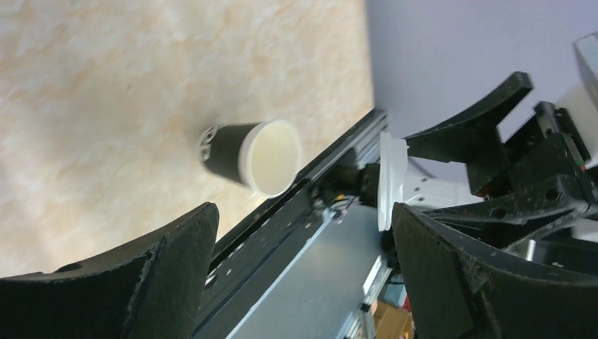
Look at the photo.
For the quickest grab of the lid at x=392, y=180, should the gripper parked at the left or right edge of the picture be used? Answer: right
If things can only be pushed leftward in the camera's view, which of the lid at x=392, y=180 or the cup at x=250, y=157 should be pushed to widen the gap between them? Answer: the cup
